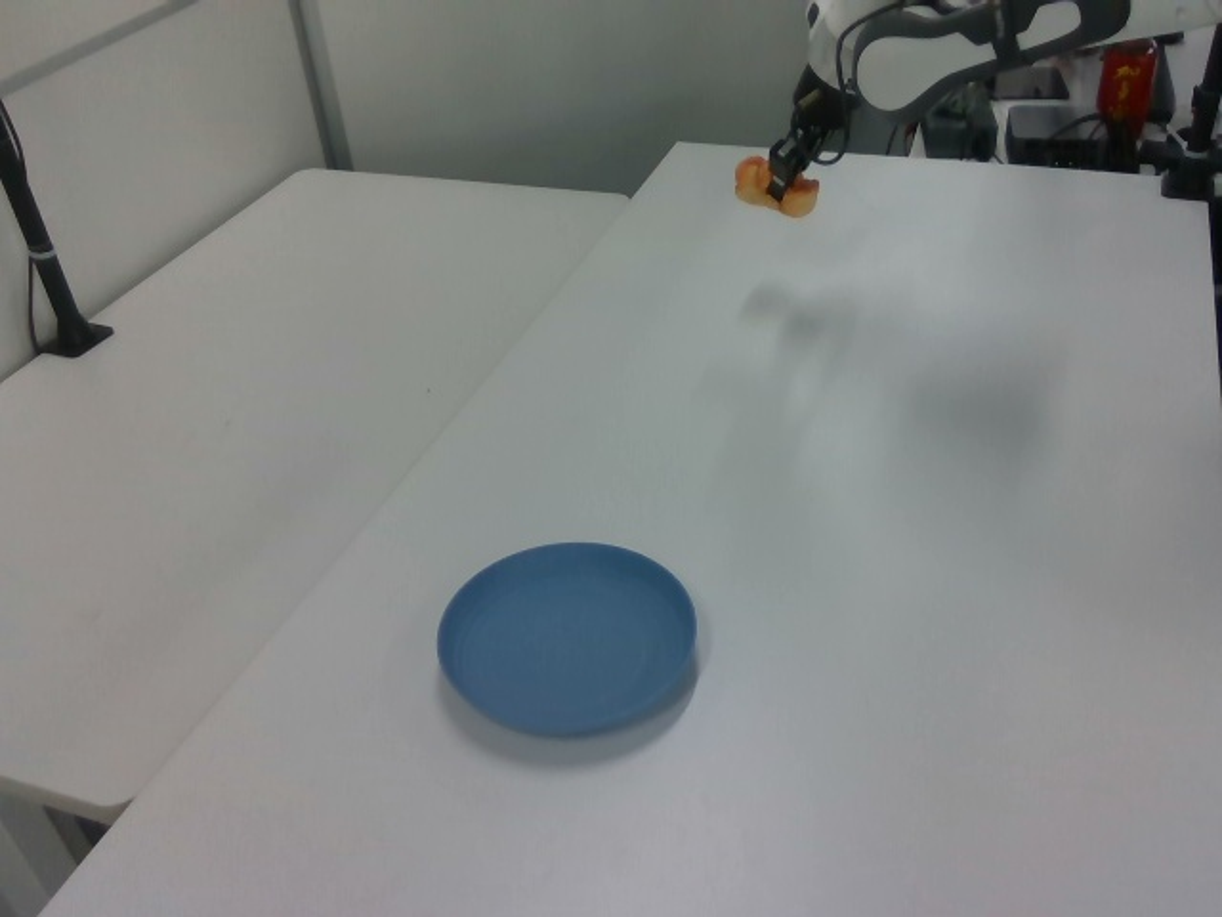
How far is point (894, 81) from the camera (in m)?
1.090
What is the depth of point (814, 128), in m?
1.303
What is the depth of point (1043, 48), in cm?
101.1
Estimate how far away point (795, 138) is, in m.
1.309
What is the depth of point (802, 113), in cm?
129.2
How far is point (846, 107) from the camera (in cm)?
127.1
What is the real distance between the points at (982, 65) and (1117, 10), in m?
0.119
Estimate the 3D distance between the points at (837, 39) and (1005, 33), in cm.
22.8
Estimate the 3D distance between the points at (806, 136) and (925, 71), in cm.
24.1
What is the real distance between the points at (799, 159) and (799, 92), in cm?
8.5
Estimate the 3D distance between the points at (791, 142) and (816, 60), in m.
0.097
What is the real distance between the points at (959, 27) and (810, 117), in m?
0.262
